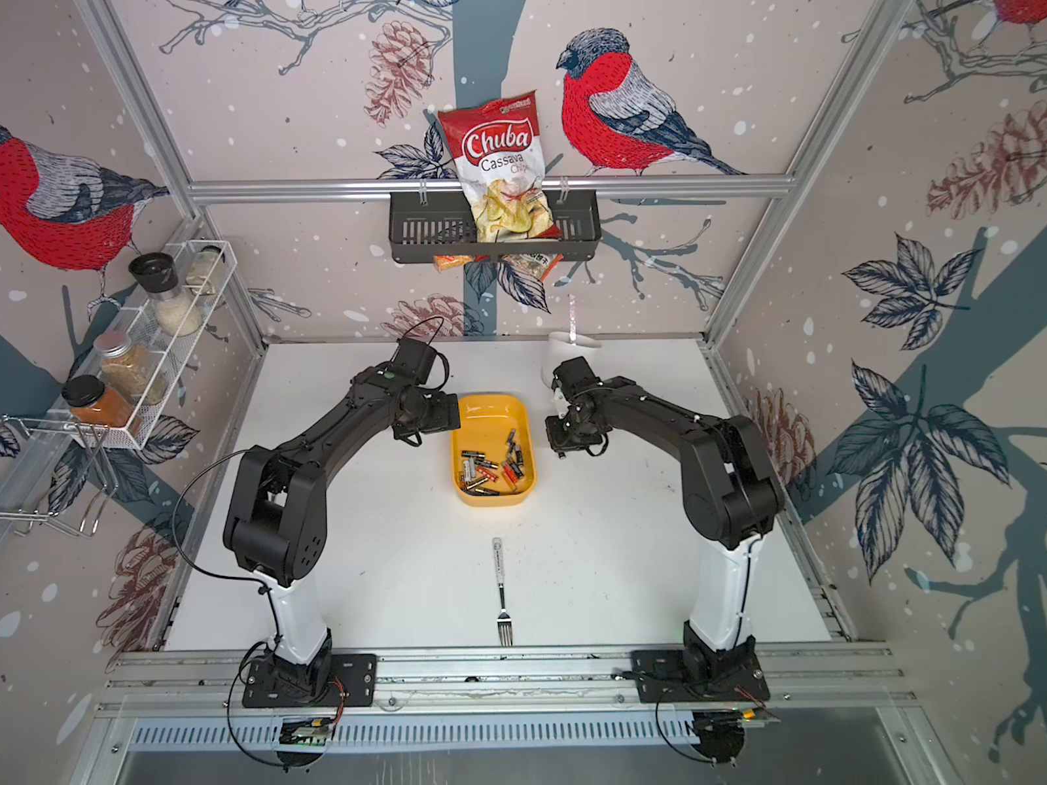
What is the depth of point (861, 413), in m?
0.814
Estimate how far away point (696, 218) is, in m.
1.058
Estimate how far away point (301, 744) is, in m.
0.725
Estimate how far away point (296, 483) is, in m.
0.489
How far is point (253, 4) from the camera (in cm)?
74.7
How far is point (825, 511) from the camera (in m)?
0.917
